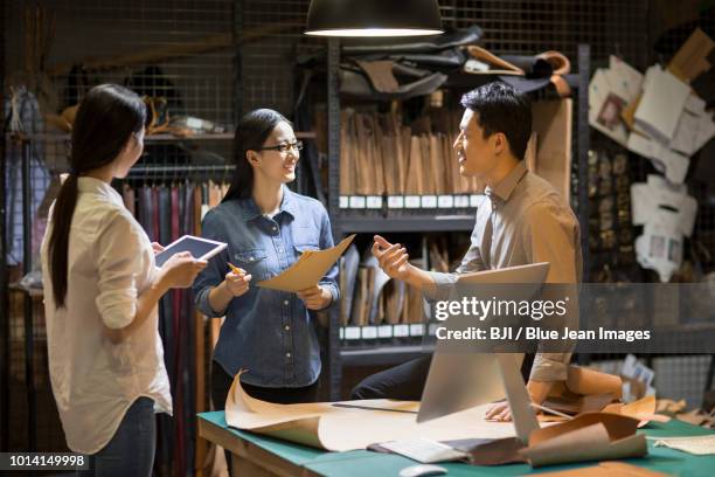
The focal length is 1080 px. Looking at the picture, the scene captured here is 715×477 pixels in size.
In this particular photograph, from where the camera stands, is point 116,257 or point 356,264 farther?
point 356,264

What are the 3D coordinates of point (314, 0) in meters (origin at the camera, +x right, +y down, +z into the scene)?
(-0.15, -0.83, 3.80)

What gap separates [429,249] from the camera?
5781 mm

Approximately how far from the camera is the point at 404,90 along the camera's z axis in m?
5.37

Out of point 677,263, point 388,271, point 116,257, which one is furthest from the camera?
point 677,263

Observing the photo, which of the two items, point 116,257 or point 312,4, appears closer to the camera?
point 116,257

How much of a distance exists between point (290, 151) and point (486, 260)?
2.81 feet

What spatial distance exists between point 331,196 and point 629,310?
2245mm

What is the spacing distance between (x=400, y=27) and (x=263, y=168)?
2.82ft

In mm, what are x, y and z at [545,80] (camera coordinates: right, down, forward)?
(981, -828, 5676)

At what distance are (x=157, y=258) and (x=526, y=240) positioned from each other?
1253 millimetres

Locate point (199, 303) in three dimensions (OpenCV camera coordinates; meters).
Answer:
(-0.60, 0.25, 4.11)

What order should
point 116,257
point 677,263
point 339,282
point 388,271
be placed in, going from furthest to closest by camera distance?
point 677,263, point 339,282, point 388,271, point 116,257

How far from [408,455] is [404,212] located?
269 cm

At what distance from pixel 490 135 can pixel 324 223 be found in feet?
2.65

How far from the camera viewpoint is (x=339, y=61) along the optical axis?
17.7 feet

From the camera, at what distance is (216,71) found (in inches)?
287

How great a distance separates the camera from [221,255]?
4.17 meters

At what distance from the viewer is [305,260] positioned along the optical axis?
3633 mm

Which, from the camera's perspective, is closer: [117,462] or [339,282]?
[117,462]

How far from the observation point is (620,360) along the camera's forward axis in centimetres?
679

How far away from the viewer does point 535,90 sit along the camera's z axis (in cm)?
588

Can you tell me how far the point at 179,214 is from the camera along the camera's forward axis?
5578 millimetres
